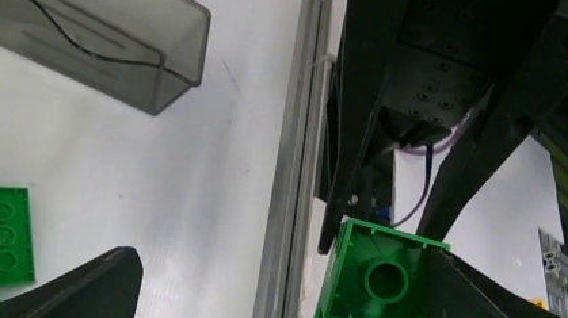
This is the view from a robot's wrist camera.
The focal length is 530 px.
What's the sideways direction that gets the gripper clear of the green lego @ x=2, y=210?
right
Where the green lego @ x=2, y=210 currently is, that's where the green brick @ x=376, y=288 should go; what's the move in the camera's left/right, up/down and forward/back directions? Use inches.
8.2 inches to the left, 0.9 inches up, 6.4 inches forward
